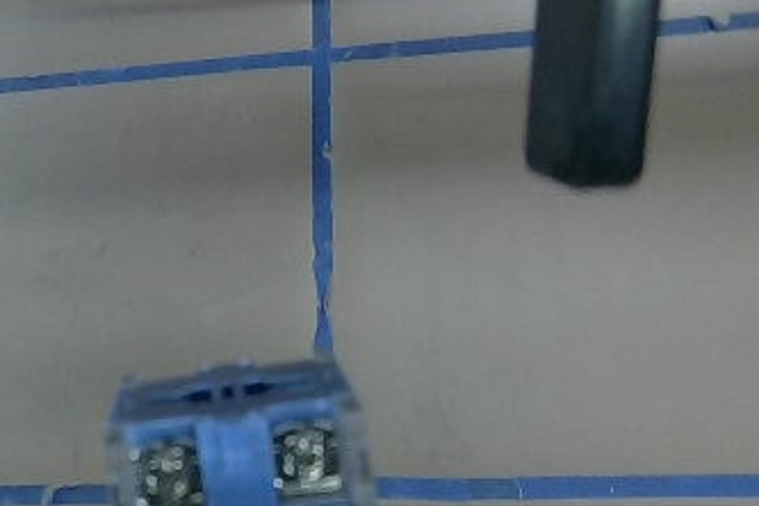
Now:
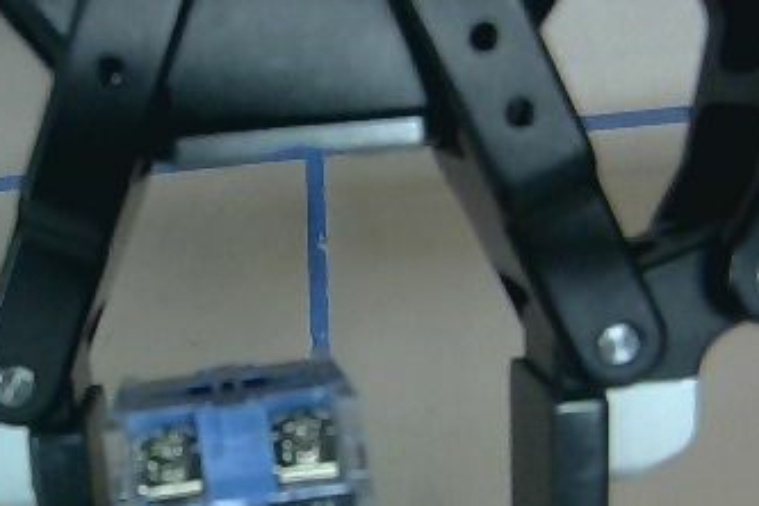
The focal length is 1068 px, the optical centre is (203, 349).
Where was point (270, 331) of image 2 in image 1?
[271, 242]
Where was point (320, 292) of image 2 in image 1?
[324, 202]
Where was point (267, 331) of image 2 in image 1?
[268, 242]
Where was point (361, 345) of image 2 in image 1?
[366, 255]
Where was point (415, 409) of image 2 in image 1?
[421, 321]
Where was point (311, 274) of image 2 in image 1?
[315, 183]
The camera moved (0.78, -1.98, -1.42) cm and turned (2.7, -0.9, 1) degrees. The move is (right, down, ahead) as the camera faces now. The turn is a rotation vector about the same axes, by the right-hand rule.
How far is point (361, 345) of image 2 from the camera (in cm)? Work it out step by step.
In image 1: (366, 255)
Lens distortion: small
Without the rotation = (366, 255) rotated by (-2.7, 0.9, -1) degrees = (381, 302)
Shift in y = 302 − 345 = -43 px
Pixels from centre = 302 − 349 = -47 px
Depth = (focal length × move down − pixels from centre × move ahead) / shift = (1068 × (-1.98) − (-47) × (-1.42)) / (-43) = (-2114.64 − 66.74) / (-43) = -2181.38 / (-43) = 50.7 cm
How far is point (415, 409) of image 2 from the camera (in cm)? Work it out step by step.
In image 1: (421, 321)
Lens distortion: small
Without the rotation = (421, 321) rotated by (-2.7, 0.9, -1) degrees = (438, 367)
Shift in y = 367 − 409 = -42 px
Pixels from centre = 367 − 349 = 18 px
Depth = (focal length × move down − pixels from centre × move ahead) / shift = (1068 × (-1.98) − 18 × (-1.42)) / (-42) = (-2114.64 − (-25.56)) / (-42) = -2089.08 / (-42) = 49.7 cm
